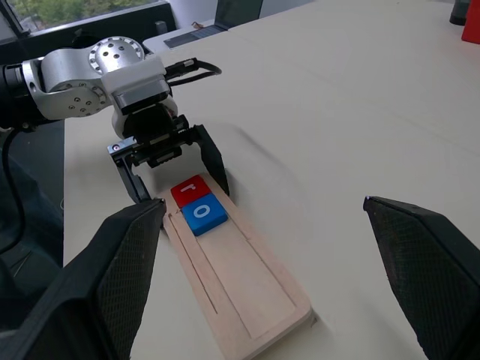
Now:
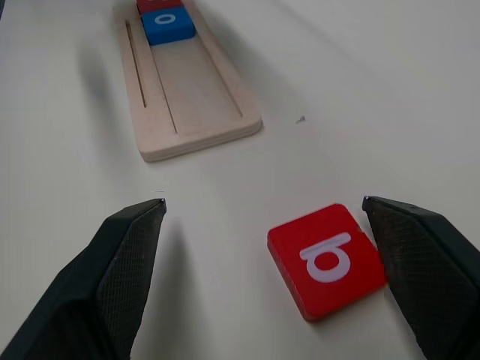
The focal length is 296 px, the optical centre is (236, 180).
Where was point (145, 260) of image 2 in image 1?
on the gripper
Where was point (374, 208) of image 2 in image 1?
on the gripper
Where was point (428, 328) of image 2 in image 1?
on the gripper
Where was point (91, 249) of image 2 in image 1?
on the gripper
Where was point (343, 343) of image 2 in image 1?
out of view
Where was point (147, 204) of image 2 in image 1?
on the gripper
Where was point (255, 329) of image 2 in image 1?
out of view
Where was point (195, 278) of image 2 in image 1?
out of view
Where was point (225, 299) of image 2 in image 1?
out of view
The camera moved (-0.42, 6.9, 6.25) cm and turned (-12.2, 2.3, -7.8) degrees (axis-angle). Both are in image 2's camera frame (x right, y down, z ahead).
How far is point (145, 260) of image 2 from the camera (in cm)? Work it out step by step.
In image 1: it moves with the camera, so can't triangulate
Depth by eye ≈ 8.2 cm
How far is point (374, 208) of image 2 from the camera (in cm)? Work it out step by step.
In image 1: it moves with the camera, so can't triangulate
Depth by eye ≈ 9.6 cm
